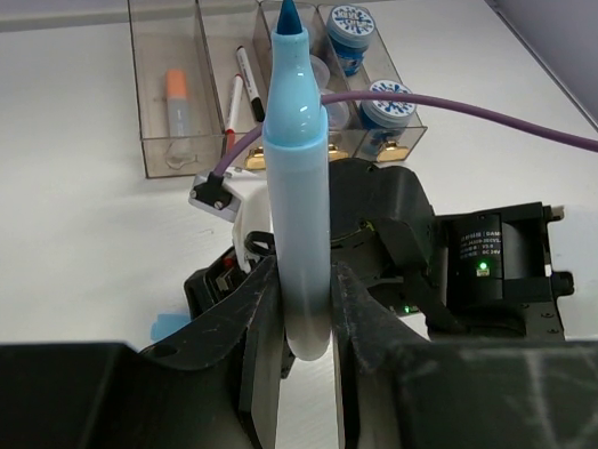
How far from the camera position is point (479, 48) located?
0.737 meters

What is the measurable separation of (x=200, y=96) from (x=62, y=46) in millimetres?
174

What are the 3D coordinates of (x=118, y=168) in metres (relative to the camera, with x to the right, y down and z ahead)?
(-0.188, -0.058, 0.476)

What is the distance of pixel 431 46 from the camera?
0.708 m

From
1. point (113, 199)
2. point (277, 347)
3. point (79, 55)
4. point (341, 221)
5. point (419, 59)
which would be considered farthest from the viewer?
point (419, 59)

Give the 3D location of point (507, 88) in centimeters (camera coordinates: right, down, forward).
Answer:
(33.8, -22.0, 69.9)

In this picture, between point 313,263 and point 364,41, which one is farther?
point 364,41

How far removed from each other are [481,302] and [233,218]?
0.169m

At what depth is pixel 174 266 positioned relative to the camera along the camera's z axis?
17.24 inches

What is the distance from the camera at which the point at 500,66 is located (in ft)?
2.381

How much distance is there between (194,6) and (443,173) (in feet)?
1.231

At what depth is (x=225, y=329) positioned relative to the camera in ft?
0.289

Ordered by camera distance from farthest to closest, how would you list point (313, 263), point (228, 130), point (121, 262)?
point (228, 130) > point (121, 262) > point (313, 263)

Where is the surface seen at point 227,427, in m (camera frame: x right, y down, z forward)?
(-0.009, 0.027, 0.060)

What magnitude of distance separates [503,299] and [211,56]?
1.603 feet

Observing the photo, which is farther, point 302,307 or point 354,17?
point 354,17

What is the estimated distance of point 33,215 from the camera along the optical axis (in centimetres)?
43.2

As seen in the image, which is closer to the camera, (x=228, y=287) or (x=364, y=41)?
(x=228, y=287)

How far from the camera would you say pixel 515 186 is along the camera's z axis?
0.595 meters

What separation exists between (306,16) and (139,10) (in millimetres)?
209

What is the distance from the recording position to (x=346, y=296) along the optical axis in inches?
4.18

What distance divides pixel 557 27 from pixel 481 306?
29.92 inches

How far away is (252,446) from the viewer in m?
0.068
